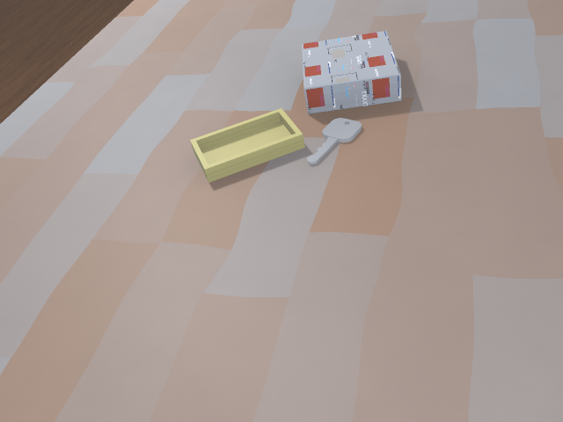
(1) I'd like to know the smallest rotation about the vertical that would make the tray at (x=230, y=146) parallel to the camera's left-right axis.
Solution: 21 deg
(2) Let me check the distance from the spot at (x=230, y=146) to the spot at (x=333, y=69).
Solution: 4 in
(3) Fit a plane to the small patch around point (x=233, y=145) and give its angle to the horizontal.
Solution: 0 deg
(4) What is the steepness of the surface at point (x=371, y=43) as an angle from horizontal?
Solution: 0 deg
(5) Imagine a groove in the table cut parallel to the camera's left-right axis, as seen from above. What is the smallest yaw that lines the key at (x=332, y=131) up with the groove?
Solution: 54 deg
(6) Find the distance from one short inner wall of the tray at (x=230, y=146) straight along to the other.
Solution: 3 in
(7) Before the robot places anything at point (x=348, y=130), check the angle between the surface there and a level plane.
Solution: 1 deg
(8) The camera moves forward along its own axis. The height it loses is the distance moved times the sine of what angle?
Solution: 40 deg
